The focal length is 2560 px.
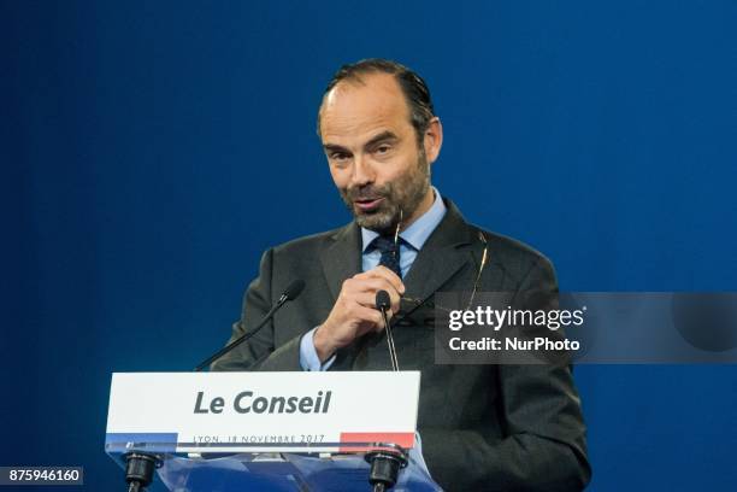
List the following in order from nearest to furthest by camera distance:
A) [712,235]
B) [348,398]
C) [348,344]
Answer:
[348,398] → [348,344] → [712,235]

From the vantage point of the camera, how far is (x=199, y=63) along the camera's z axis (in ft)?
25.7

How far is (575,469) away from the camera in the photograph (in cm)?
498

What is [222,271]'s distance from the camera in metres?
7.68

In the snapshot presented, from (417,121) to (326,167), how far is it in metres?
1.82

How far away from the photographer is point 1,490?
24.2ft

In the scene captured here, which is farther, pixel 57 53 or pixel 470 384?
pixel 57 53

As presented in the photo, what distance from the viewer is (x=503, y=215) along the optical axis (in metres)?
7.19

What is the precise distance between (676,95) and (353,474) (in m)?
3.32

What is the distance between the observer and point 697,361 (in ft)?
22.4

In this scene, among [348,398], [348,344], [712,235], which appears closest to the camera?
[348,398]

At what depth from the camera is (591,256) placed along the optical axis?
7051mm

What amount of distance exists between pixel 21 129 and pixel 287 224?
38.6 inches

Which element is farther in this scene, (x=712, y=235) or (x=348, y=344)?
(x=712, y=235)

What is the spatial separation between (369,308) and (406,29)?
284 centimetres

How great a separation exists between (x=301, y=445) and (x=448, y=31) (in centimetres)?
373

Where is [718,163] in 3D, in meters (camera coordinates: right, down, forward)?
(0.95, -0.22, 6.96)

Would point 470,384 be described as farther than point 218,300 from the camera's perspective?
No

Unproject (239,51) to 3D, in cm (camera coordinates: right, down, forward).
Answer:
(-40, -59, 780)

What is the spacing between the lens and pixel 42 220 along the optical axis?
7.89 metres

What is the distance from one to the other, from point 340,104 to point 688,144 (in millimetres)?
1653

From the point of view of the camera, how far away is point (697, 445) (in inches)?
271

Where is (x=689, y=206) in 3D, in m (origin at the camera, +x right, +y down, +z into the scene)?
(0.88, -0.11, 6.98)
